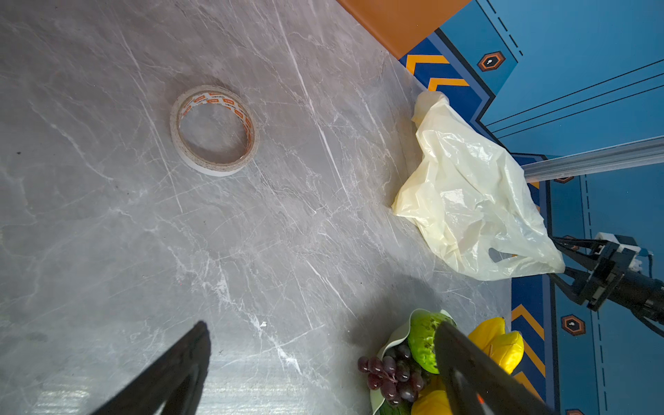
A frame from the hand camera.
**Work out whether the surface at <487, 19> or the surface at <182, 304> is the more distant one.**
The surface at <487, 19>

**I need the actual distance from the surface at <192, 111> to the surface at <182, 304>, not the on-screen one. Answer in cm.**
20.3 cm

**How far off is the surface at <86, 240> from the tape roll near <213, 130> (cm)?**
15.8 cm

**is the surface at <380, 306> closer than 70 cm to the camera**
Yes

